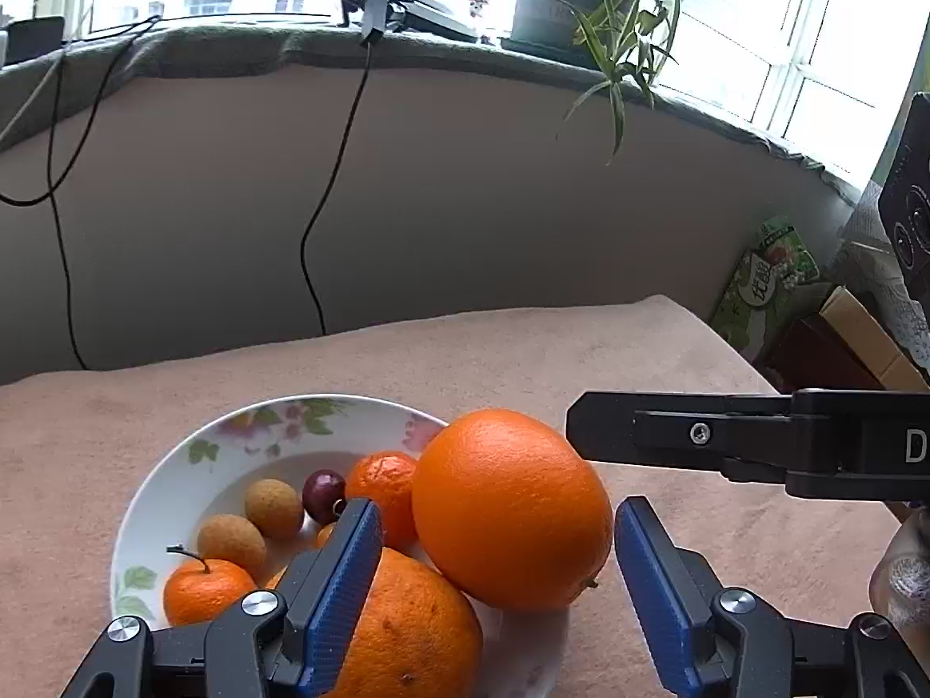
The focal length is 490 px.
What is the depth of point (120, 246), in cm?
29.7
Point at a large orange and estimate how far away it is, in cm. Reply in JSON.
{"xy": [510, 510], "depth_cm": 14.3}
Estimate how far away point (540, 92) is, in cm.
40.7
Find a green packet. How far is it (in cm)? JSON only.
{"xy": [772, 289], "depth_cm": 70.4}
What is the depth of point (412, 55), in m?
0.33
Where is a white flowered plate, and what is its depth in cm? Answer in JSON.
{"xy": [289, 438], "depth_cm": 21.0}
